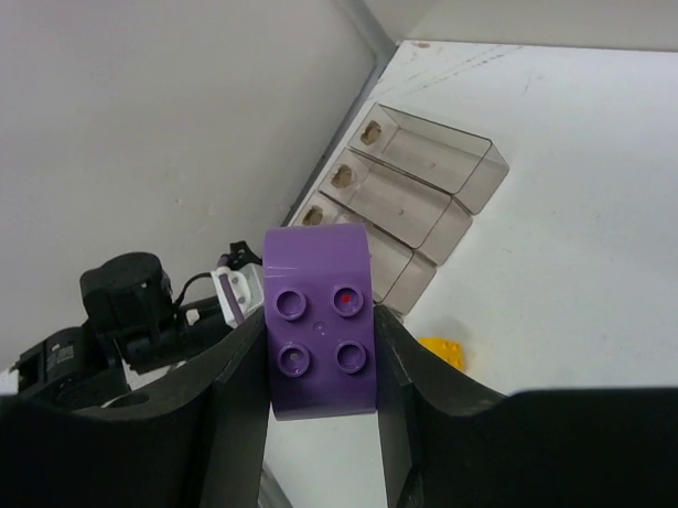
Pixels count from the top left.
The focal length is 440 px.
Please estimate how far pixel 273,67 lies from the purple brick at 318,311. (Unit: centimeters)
74.3

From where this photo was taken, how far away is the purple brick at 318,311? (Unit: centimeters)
12.7

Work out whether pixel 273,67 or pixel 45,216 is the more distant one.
pixel 273,67

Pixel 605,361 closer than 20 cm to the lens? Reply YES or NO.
NO.

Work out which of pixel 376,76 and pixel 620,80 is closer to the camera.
pixel 620,80

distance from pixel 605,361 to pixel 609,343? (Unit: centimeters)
1.8

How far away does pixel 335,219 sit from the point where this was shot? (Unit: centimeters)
71.8

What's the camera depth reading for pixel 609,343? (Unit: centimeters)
40.5

